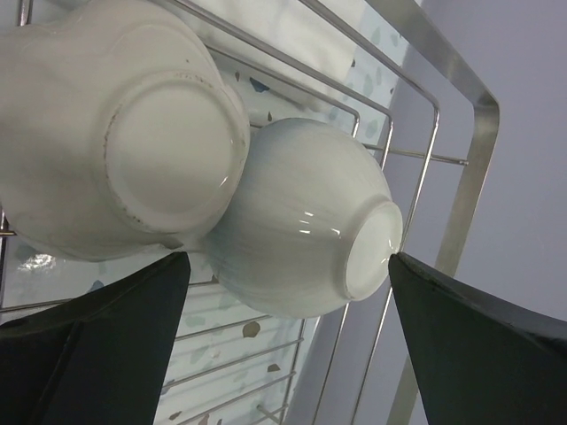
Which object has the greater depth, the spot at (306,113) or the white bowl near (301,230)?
That's the spot at (306,113).
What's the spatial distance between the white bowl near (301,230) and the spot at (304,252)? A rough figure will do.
~10mm
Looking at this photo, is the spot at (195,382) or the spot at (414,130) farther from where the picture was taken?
The spot at (414,130) is further.
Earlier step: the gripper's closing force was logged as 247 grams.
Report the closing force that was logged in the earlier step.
247 grams
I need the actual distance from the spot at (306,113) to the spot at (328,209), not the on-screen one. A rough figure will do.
Roughly 112mm in a straight line.
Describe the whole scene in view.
White, rounded dishes are tipped over in a metal wire rack, with their bases showing. Two dark gripper fingers reach in from the lower corners of the view. Behind and beneath the rack there is a pale surface with scattered spots, next to a plain greyish area.
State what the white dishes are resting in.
They are resting in a metal wire rack.
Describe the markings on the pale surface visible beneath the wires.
Scattered grey, dark and brown spots
